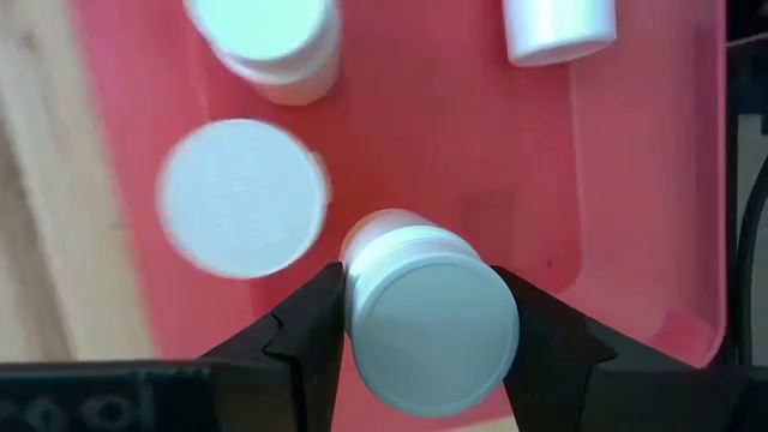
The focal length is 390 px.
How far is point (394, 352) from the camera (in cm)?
7.9
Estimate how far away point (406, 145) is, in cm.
18.4
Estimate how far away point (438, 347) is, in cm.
8.1
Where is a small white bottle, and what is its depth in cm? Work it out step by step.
Location: (561, 30)
Edge pixels: (505, 33), (616, 33)
Size in the image = 616 − 505 = 111 px
Physical size ≈ 4.1 cm
Distance = focal length × physical size ÷ size in the image = 390 × 4.1 ÷ 111 = 14.4 cm
